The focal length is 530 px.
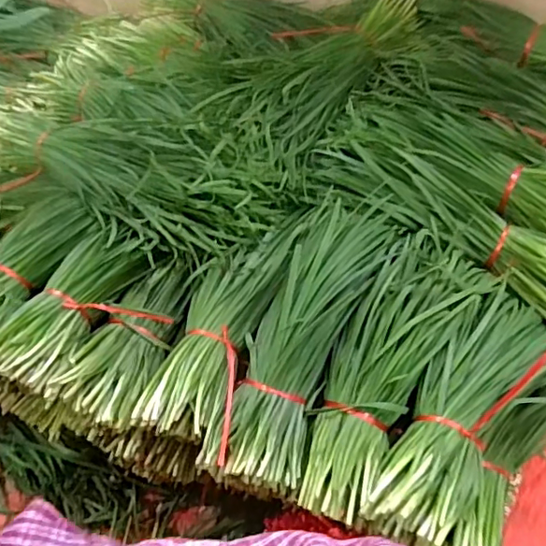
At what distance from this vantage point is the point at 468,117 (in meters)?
0.845

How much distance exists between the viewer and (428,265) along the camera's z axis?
0.670m

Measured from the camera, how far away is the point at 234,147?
2.487 feet

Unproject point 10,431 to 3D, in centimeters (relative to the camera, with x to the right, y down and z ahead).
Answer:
(-38.5, 23.3, 77.9)

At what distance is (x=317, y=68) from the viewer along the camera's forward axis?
88.6cm

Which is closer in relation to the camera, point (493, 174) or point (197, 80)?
point (493, 174)

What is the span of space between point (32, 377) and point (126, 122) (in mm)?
392

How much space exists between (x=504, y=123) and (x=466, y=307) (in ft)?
1.135

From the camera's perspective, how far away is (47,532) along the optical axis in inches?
9.18

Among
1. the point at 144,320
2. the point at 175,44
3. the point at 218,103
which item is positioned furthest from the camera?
the point at 175,44

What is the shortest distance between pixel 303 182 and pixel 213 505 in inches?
19.28

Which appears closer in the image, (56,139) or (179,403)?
(179,403)

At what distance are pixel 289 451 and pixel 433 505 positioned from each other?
0.529 feet

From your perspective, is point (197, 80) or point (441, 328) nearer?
point (441, 328)

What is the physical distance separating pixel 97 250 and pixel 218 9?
643mm

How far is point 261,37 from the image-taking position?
1.047m

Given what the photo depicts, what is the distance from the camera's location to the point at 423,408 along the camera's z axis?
61.1 cm

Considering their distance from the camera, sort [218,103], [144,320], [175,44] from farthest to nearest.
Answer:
[175,44] > [218,103] > [144,320]

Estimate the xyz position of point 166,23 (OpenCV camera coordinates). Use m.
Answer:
(-0.218, -0.511, 1.089)

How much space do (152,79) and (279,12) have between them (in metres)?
0.427

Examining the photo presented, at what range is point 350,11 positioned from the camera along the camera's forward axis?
44.20 inches

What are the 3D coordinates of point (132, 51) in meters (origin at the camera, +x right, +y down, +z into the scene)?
(-0.268, -0.421, 1.011)

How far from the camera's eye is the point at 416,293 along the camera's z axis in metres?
0.656
